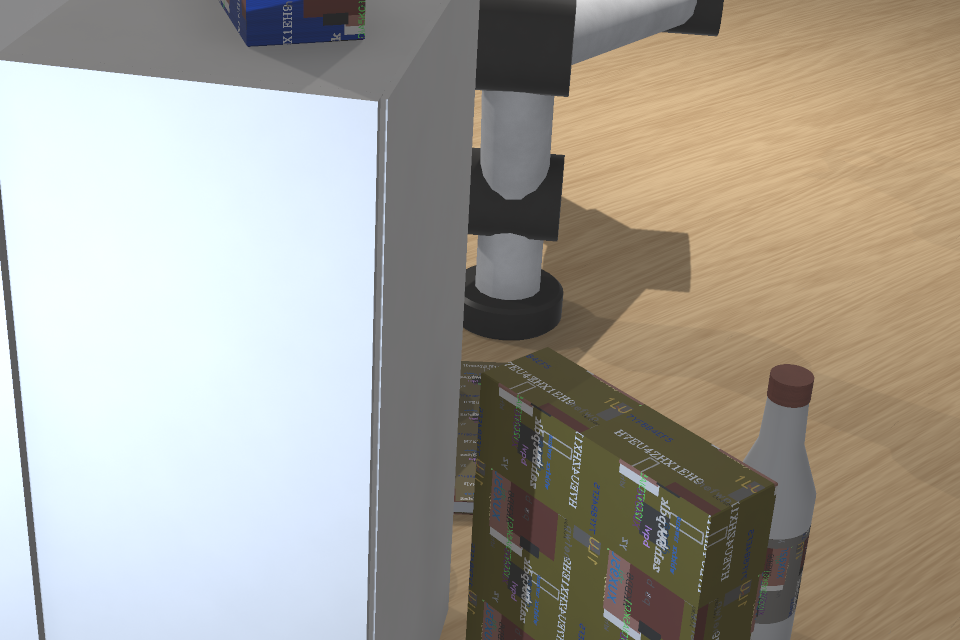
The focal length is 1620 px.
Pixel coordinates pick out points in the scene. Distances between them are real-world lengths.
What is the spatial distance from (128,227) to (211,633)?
9.98 inches

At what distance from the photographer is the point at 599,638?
3.278 feet

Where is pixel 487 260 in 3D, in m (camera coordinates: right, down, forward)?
(0.007, -0.059, 1.593)

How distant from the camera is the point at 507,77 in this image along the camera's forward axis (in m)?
1.410

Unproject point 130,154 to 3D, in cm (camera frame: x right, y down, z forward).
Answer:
(-17.0, -8.1, 78.8)

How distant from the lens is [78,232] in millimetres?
813

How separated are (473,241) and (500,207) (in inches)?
9.96

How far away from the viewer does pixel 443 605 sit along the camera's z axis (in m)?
1.197

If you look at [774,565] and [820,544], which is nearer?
[774,565]

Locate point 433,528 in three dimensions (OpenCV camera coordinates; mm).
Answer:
(-31, 141, 1093)

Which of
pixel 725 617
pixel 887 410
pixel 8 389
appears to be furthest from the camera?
pixel 887 410

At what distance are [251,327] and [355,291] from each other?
2.39 inches

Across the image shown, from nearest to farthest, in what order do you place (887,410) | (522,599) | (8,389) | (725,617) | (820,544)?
(8,389)
(725,617)
(522,599)
(820,544)
(887,410)

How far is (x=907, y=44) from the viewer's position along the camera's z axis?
248.4 centimetres

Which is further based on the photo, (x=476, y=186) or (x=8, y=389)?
(x=476, y=186)

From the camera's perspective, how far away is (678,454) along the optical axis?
94.3cm

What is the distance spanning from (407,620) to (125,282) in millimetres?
322

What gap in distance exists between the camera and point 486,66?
4.609ft

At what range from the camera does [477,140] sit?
2056 mm

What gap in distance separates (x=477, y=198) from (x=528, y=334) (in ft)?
0.492

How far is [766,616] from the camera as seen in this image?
1167 millimetres

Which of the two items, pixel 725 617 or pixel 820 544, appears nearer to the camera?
pixel 725 617

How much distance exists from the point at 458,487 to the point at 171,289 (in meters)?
0.569
